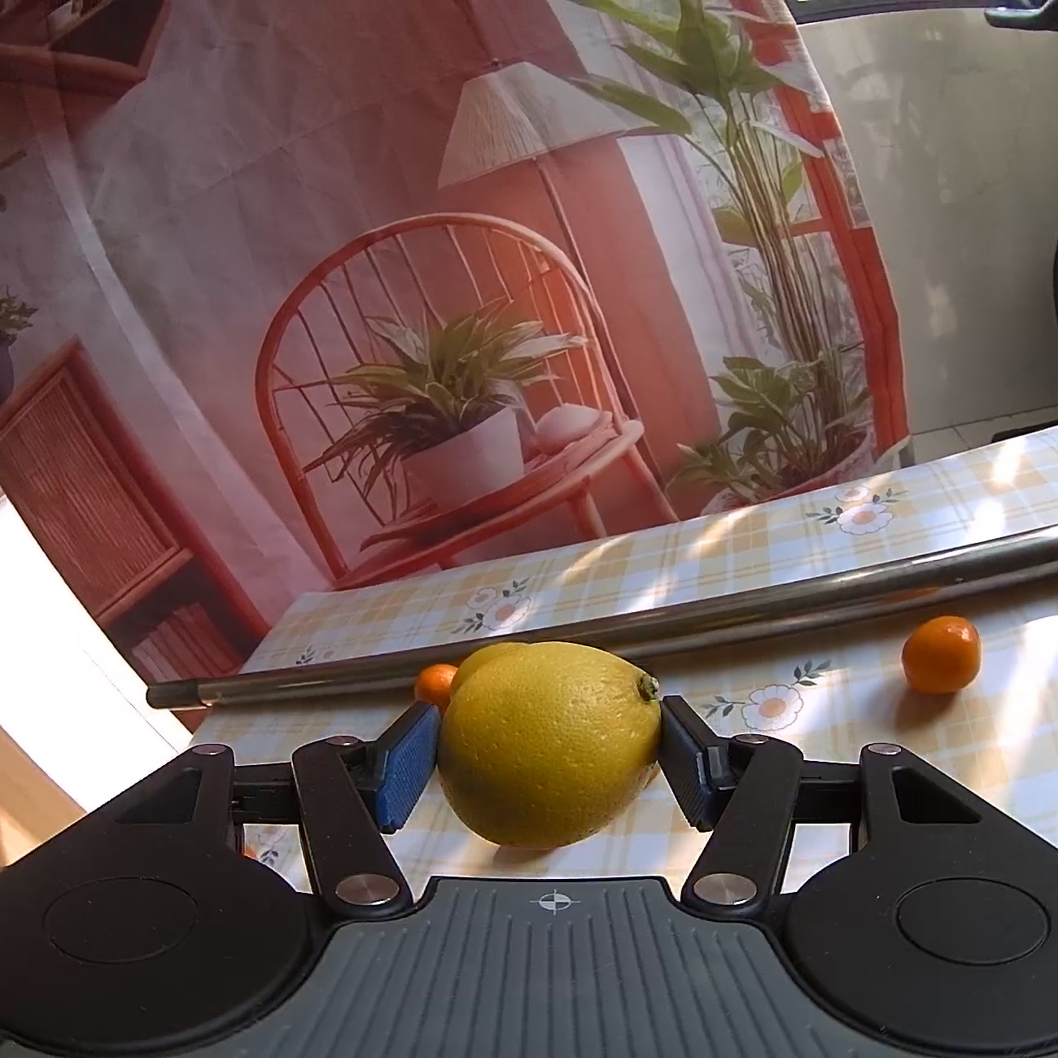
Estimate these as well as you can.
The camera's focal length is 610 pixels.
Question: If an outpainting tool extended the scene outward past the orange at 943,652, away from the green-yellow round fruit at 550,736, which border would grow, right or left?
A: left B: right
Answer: B

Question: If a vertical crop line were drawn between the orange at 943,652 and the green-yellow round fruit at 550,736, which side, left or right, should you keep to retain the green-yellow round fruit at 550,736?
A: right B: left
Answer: B

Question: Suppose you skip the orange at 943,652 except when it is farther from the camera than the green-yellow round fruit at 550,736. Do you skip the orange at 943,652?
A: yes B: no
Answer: B

